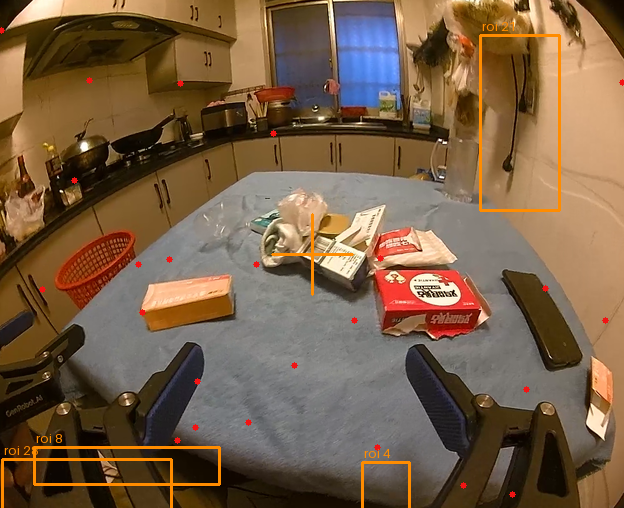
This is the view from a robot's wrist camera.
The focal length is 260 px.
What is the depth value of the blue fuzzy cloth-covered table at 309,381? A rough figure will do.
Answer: About 19 cm.
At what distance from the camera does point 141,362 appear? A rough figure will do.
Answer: About 20 cm.
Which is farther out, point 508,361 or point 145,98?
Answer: Point 145,98.
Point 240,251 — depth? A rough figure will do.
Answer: About 37 cm.
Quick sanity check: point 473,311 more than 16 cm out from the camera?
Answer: Yes.
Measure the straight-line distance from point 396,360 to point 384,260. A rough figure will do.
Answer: About 13 cm.
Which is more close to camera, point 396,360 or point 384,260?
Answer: Point 396,360.
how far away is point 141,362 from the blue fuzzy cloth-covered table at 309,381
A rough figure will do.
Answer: About 17 cm.
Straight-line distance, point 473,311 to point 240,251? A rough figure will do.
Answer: About 31 cm.
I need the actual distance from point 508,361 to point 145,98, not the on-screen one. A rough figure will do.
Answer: About 215 cm.
